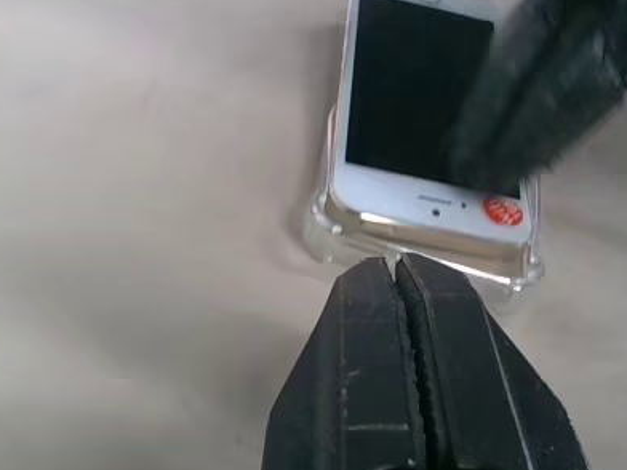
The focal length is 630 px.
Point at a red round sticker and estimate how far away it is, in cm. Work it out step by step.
Pixel: (504, 211)
Edge pixels: (483, 202), (522, 221)
Size in pixels = sqrt((522 - 483)^2 + (221 - 202)^2) = 43 px
Actual size ≈ 1.0 cm
Distance = focal length * actual size / size in pixels = 630 * 1.0 / 43 = 14.7 cm
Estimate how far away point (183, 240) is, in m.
0.148
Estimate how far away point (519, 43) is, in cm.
15.3
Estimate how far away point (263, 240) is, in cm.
15.3
